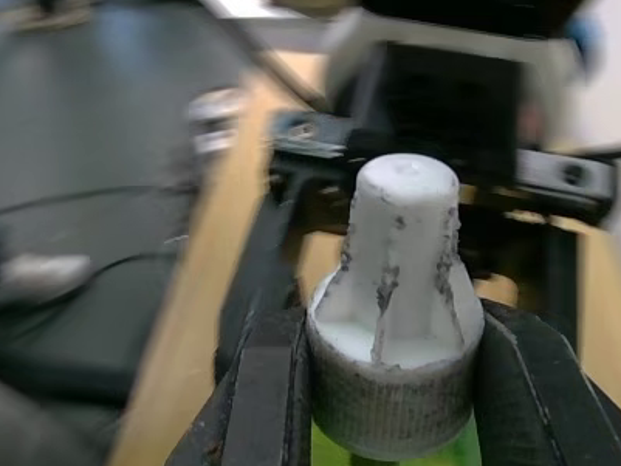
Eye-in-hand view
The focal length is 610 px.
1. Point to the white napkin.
not in view
2. What's the camera's distance to the whitish screw cap (cm)? Digits only.
8.1
3. need distance the spot at (x=260, y=378) to the spot at (x=562, y=302)
Answer in cm. Digits only.
7.7
